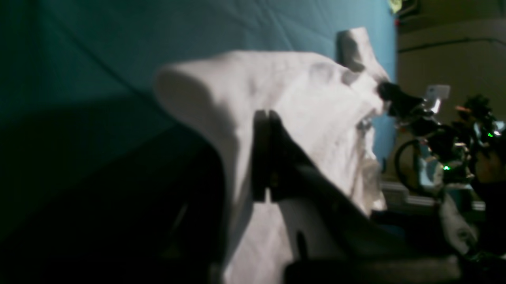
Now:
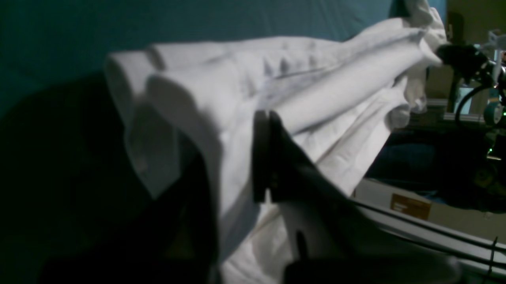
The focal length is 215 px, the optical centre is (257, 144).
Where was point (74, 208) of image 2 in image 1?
out of view
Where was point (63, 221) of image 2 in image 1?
out of view
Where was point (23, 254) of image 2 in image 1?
out of view
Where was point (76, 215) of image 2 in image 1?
out of view
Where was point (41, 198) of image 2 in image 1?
out of view
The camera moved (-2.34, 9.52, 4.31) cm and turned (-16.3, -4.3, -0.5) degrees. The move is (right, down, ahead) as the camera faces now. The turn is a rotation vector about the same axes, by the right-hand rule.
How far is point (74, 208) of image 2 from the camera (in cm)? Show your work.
Match in image 1: out of view, so can't triangulate
Estimated depth ≈ 8.5 cm
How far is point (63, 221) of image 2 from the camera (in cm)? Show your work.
Match in image 1: out of view, so can't triangulate
Estimated depth ≈ 8.3 cm
